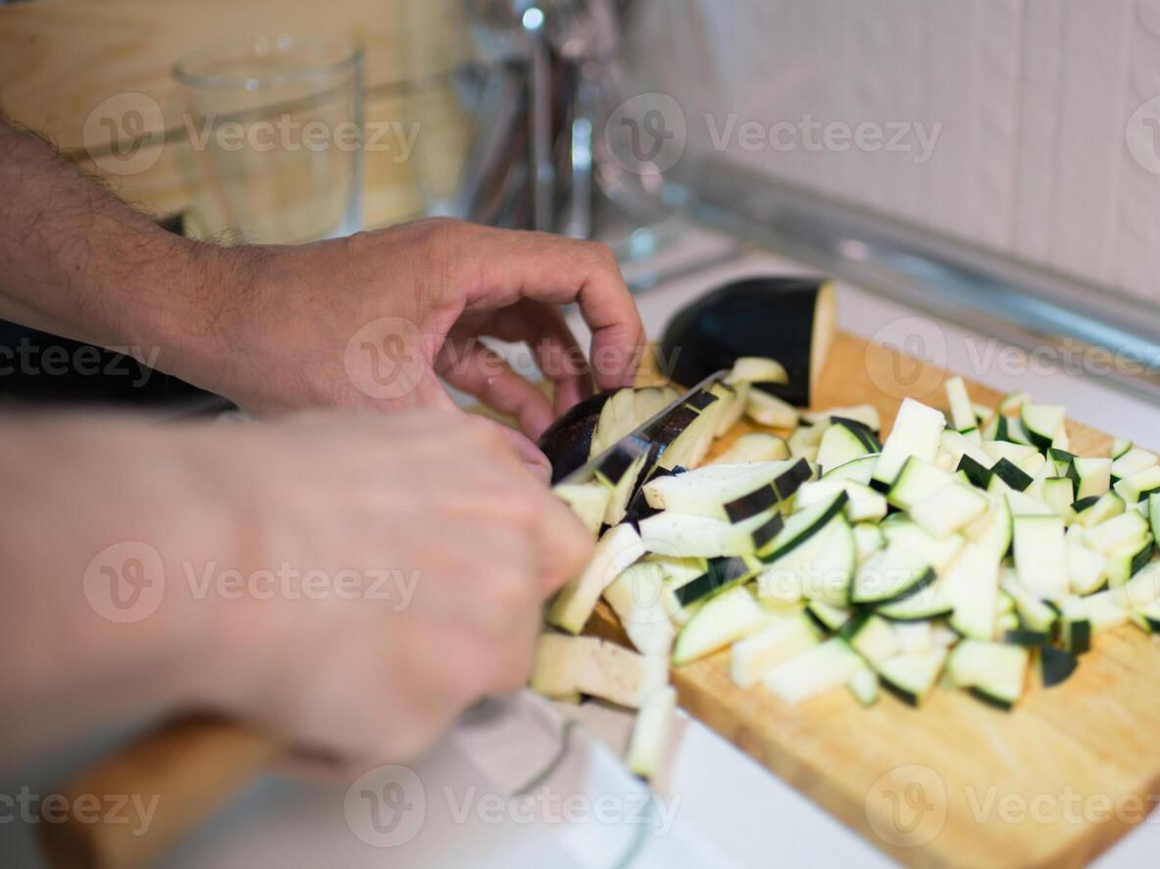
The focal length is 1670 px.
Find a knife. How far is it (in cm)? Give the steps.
Pixel: (643, 436)
Edges: (560, 485), (727, 372)
Apparent span = √((727 - 560)² + (485 - 372)²) = 202 px
Real span ≈ 7.2 cm
Distance from the camera = focal length × real span / apparent span = 1670 × 7.2 / 202 = 59.5 cm
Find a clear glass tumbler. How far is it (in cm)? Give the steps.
Pixel: (275, 139)
Edges: (275, 243), (277, 37)
Apparent span = √((277 - 275)² + (243 - 37)²) = 206 px
Real span ≈ 9.6 cm
Distance from the camera = focal length × real span / apparent span = 1670 × 9.6 / 206 = 77.8 cm
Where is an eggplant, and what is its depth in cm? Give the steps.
Pixel: (756, 331)
Edges: (662, 344), (836, 320)
Apparent span = √((836 - 662)² + (344 - 320)²) = 176 px
Real span ≈ 7.4 cm
Distance from the camera = focal length × real span / apparent span = 1670 × 7.4 / 176 = 70.2 cm
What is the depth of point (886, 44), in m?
0.799
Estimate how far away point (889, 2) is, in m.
0.789
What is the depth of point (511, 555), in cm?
48.4
